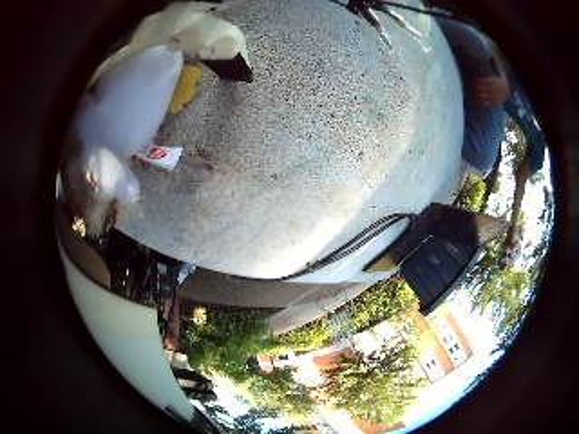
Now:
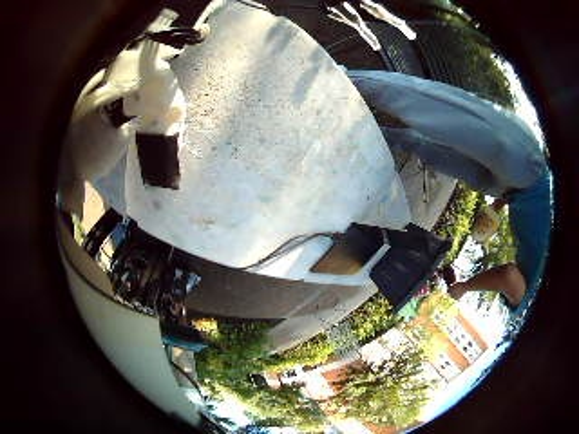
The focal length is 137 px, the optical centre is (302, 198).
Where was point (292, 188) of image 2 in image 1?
[414, 118]
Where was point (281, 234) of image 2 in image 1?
[366, 213]
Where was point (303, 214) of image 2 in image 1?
[406, 177]
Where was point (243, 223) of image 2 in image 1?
[306, 178]
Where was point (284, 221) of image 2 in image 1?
[383, 186]
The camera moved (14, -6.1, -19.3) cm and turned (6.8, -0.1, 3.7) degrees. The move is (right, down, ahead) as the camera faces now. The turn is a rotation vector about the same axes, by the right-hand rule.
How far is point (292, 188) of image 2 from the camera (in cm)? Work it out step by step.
Match in image 1: (414, 118)
Lens distortion: too large to triangulate
Depth ≈ 31.1 cm
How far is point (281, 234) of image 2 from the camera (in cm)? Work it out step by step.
Match in image 1: (366, 213)
Lens distortion: small
Corrected for the turn = (366, 213) rotated by (-6.8, 0.1, -3.7) degrees = (369, 225)
Shift in x = 369 − 281 = 88 px
Pixels from centre = 369 − 302 = 67 px
Depth = (focal length × move right − pixels from centre × move ahead) ÷ shift = (137 × 14 − 67 × (-19.3)) ÷ 88 = (1918 − (-1293.1)) ÷ 88 = 3211.1 ÷ 88 = 36.5 cm
